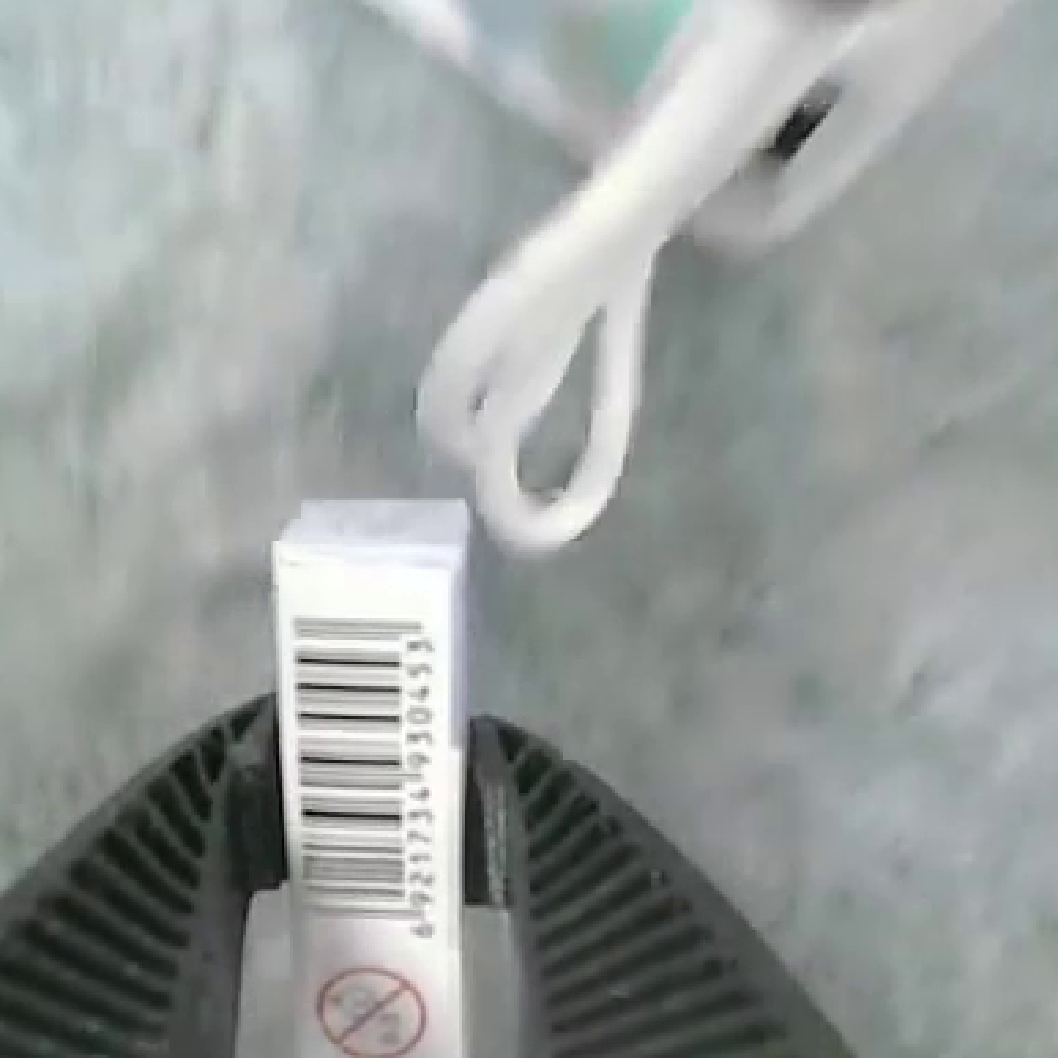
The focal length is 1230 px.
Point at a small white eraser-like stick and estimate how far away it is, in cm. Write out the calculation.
Location: (367, 570)
Opposite edges: (285, 828), (463, 828)
Apparent size = 463 − 285 = 178 px
True size ≈ 1.7 cm
Distance = focal length × true size / apparent size = 1230 × 1.7 / 178 = 11.7 cm
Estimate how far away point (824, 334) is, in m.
0.253
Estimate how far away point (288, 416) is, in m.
0.233
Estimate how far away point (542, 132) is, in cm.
26.0
